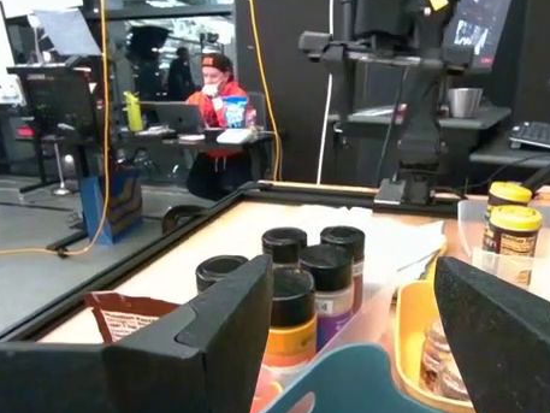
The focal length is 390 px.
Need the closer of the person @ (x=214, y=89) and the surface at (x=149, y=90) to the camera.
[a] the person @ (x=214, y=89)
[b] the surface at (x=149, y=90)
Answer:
a
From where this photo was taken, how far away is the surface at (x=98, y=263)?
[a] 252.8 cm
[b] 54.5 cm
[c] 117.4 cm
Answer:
a
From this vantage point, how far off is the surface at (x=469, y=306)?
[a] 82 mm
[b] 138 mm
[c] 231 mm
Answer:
a
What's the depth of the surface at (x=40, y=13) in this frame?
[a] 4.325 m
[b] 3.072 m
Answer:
b
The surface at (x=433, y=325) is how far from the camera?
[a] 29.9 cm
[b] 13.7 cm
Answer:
a
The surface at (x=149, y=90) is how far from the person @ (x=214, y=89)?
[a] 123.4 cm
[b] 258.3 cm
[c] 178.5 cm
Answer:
a
